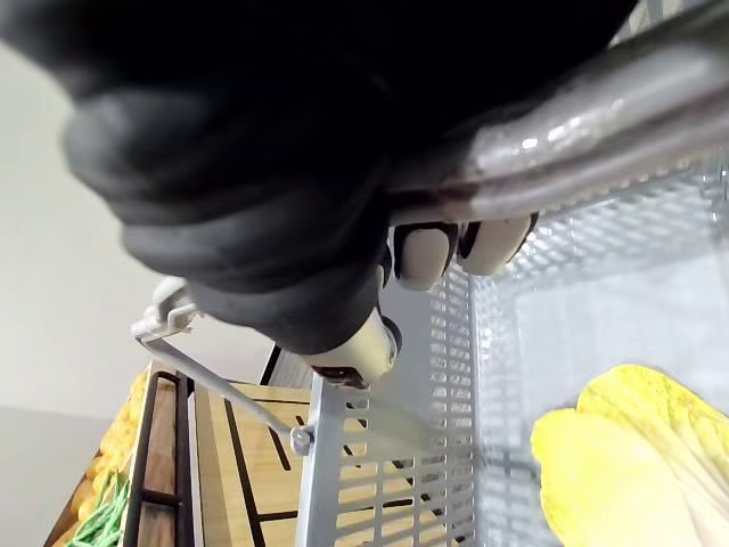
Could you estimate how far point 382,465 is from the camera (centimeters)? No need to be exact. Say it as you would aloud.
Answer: twenty centimetres
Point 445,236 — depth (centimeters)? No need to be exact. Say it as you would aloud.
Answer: nine centimetres
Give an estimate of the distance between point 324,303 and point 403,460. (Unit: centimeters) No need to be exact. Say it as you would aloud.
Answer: nineteen centimetres
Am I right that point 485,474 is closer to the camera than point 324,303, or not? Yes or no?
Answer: no
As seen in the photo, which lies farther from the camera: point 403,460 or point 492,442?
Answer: point 492,442
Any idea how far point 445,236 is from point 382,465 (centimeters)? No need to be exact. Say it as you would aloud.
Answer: sixteen centimetres
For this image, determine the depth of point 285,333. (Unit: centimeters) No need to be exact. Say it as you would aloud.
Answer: seven centimetres
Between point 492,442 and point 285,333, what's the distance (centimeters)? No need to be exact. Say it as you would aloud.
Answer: twenty-seven centimetres
